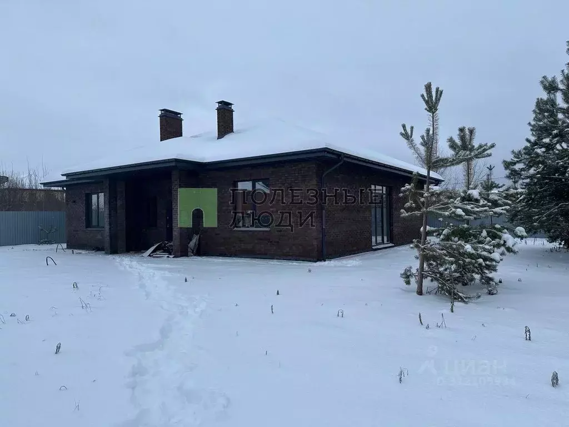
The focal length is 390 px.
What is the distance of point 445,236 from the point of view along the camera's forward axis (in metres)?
6.23

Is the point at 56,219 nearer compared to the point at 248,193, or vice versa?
the point at 248,193

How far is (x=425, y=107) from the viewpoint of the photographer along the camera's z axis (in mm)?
5969

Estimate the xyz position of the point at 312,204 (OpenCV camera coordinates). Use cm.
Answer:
(73, -23, 1041)

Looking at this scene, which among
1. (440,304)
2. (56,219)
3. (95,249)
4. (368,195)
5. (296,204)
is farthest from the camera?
(56,219)

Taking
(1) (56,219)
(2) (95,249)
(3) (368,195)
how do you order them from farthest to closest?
(1) (56,219) > (2) (95,249) > (3) (368,195)

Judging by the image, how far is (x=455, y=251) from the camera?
5852 millimetres

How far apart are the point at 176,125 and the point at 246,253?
7.62 meters

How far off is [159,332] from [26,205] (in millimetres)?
28408

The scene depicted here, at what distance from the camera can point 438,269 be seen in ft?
20.3

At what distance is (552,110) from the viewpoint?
36.3 feet

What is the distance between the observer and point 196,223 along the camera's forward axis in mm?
12570

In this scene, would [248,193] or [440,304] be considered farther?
[248,193]

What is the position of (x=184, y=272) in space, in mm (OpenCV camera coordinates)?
(-2250, 1335, 8844)

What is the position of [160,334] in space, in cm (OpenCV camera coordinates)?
(-134, 131, 425)

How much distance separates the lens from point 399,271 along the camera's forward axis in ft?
28.6

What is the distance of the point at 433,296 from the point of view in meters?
6.10

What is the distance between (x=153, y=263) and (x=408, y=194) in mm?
7307

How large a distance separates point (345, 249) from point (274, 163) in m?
3.39

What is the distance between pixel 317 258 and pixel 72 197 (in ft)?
37.8

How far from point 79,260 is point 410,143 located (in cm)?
1015

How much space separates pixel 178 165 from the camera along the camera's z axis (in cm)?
1143

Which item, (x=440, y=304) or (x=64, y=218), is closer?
(x=440, y=304)
